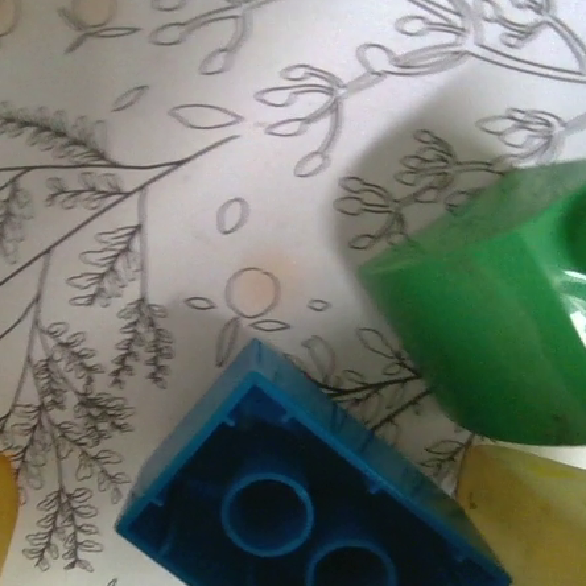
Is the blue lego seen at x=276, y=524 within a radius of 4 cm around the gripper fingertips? Yes.
